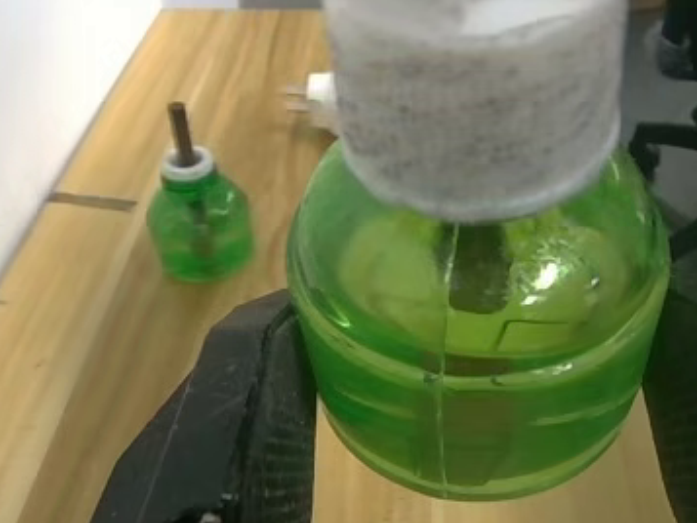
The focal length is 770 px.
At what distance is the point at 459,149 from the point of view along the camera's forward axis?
61 mm

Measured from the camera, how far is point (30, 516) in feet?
0.91

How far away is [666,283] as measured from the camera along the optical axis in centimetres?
8.0

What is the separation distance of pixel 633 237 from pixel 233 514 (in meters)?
0.05

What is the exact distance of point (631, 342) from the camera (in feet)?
0.25

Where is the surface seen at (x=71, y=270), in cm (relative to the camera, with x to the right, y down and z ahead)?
(-12.8, 0.4, 36.9)

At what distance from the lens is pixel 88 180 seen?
414 mm

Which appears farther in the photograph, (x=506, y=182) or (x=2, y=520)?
(x=2, y=520)

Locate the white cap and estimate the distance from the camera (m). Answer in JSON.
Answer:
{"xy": [471, 82], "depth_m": 0.057}

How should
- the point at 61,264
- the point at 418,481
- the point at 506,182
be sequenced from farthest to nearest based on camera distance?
the point at 61,264
the point at 418,481
the point at 506,182

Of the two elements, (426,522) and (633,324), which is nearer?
(633,324)

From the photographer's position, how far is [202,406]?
0.239ft

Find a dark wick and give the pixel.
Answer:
(180, 131)

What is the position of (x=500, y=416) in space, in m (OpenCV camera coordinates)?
(0.016, 0.016, 0.077)

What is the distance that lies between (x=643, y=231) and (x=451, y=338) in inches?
0.89

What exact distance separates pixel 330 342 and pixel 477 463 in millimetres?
21

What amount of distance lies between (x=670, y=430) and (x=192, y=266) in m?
0.28

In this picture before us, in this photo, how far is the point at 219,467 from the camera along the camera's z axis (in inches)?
2.59

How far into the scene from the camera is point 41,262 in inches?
14.68
